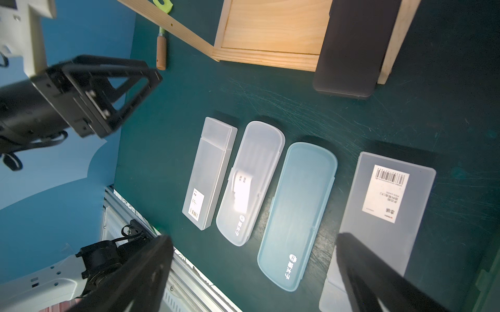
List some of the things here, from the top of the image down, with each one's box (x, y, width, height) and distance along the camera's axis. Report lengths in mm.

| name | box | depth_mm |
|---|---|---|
| wooden tray | [118, 0, 302, 84] | 273 |
| gray plastic box | [182, 117, 55, 113] | 355 |
| gray plastic box | [216, 121, 69, 125] | 307 |
| blue plastic pencil case | [257, 142, 81, 149] | 267 |
| gray plastic box | [319, 152, 117, 160] | 205 |

